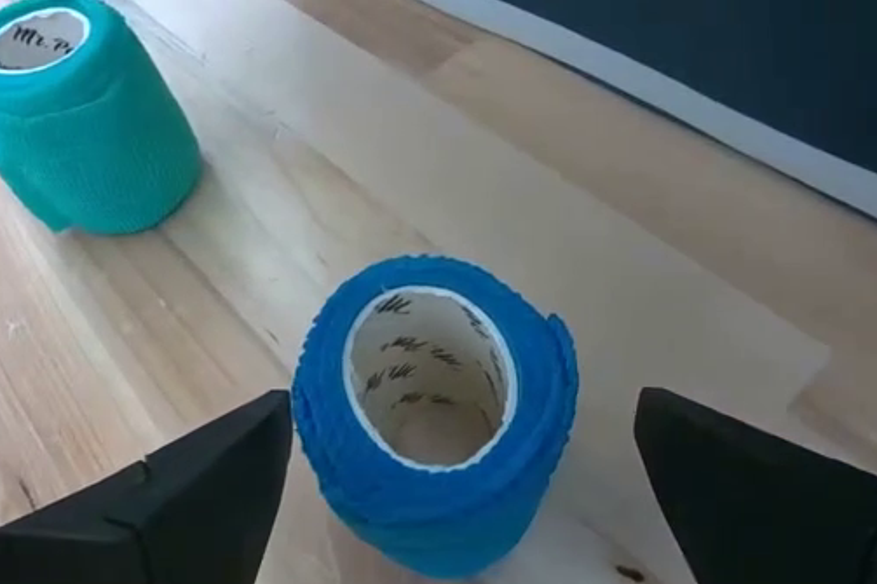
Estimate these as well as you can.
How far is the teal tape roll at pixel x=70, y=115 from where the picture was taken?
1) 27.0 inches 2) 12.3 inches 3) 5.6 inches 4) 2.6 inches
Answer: 3
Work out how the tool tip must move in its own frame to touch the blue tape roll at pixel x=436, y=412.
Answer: Left by 0.2 inches, then down by 0.6 inches, then forward by 1.0 inches.
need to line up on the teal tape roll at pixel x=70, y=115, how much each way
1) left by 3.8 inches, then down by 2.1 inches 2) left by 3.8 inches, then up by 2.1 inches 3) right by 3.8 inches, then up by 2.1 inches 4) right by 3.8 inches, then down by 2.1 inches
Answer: 2
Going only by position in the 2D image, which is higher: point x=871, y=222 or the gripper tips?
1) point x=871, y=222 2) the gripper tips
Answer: 1
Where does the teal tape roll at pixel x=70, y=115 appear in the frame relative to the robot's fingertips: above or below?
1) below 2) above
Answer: 2
